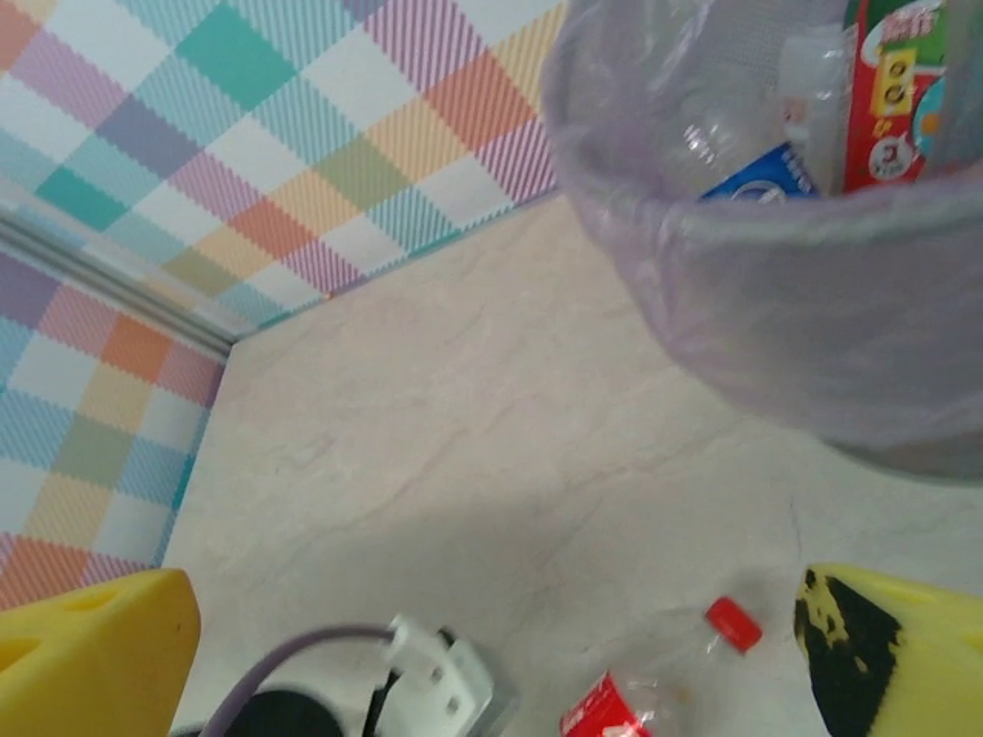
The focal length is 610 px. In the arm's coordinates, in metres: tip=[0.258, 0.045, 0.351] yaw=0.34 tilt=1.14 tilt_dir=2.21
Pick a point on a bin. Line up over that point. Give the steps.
Bin: pixel (768, 307)
Going straight down, the gripper lands at: (839, 722)
Gap right in the image ≈ 0.047 m (measured in the arm's xy plane; from this camera angle, the point appears left of the landing spot)
Gap up in the image ≈ 0.090 m
Image right, in the arm's axes = (cos(yaw), sin(yaw)) = (cos(0.34), sin(0.34)) = (0.943, 0.333)
Image up, in the arm's axes = (-sin(yaw), cos(yaw)) = (-0.333, 0.943)
Move = gap right * image right + gap up * image up = 0.047 * (0.943, 0.333) + 0.090 * (-0.333, 0.943) = (0.014, 0.101) m
Goal = tip + move = (0.258, 0.045) + (0.014, 0.101) = (0.272, 0.146) m
Distance to move = sqrt(0.014^2 + 0.101^2) = 0.102 m
Lined up already (within 0.02 m)? 0.102 >= 0.02, so no
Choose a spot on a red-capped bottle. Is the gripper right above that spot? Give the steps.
Red-capped bottle: pixel (661, 699)
Going straight down, the gripper lands at: (839, 722)
Gap right in the image ≈ -0.100 m
Gap up in the image ≈ 0.018 m
Image right, in the arm's axes = (cos(yaw), sin(yaw)) = (cos(0.34), sin(0.34)) = (0.943, 0.333)
Image up, in the arm's axes = (-sin(yaw), cos(yaw)) = (-0.333, 0.943)
Move = gap right * image right + gap up * image up = -0.100 * (0.943, 0.333) + 0.018 * (-0.333, 0.943) = (-0.100, -0.016) m
Goal = tip + move = (0.258, 0.045) + (-0.100, -0.016) = (0.158, 0.029) m
Distance to move = sqrt((-0.100)^2 + (-0.016)^2) = 0.101 m
Lined up (within 0.02 m)? 0.101 >= 0.02, so no
